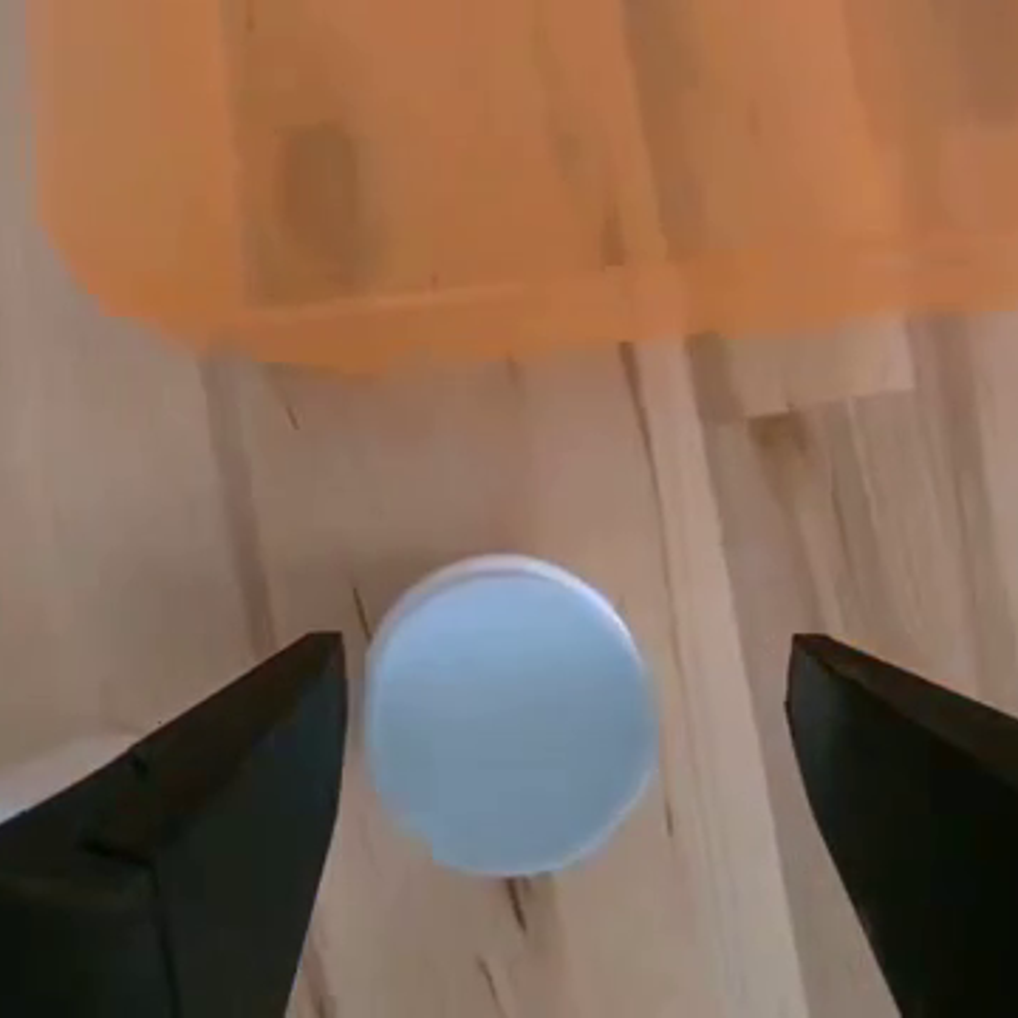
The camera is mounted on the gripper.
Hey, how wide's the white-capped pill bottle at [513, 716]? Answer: 0.036 meters
